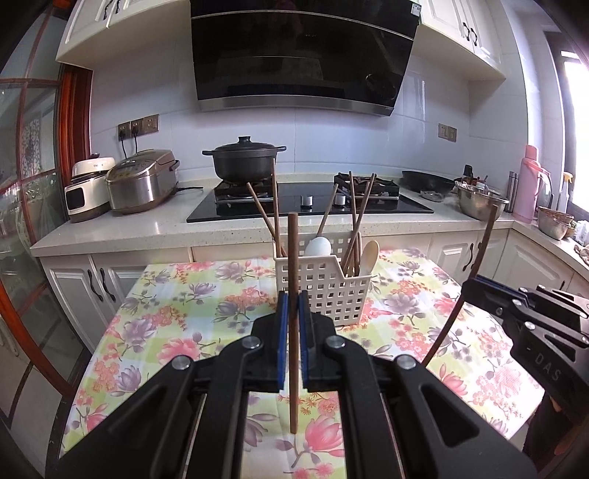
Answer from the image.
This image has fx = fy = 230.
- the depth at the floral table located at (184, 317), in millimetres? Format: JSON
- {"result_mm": 386}
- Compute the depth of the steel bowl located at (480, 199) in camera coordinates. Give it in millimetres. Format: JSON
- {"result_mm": 618}
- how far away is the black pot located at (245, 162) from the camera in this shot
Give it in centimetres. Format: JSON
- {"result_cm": 68.2}
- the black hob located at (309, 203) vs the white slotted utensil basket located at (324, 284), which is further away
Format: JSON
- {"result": "black hob"}
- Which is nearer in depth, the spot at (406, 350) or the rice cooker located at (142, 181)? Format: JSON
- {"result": "spot at (406, 350)"}
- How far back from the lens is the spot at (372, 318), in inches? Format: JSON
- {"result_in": 15.4}
